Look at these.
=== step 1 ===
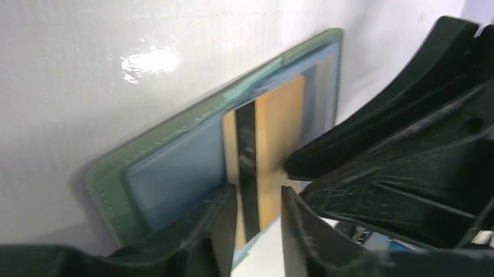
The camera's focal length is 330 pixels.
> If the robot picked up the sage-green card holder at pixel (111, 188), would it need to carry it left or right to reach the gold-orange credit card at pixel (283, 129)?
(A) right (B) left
A
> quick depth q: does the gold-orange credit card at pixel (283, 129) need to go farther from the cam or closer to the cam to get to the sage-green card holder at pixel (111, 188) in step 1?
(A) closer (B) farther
A
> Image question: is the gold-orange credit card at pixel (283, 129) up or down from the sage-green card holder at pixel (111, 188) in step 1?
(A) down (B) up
B
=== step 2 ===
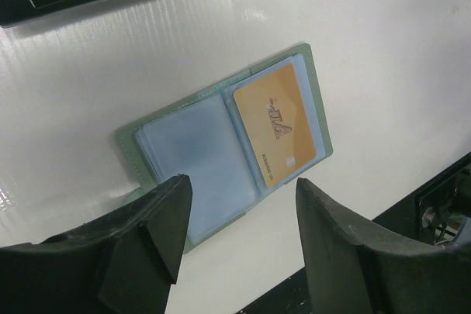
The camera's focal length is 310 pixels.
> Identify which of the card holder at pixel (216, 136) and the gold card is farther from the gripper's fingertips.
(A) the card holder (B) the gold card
B
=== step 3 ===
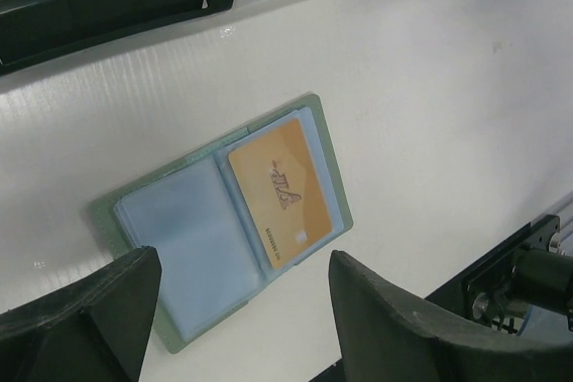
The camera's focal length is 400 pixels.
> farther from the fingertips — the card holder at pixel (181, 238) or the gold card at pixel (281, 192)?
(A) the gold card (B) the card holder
A
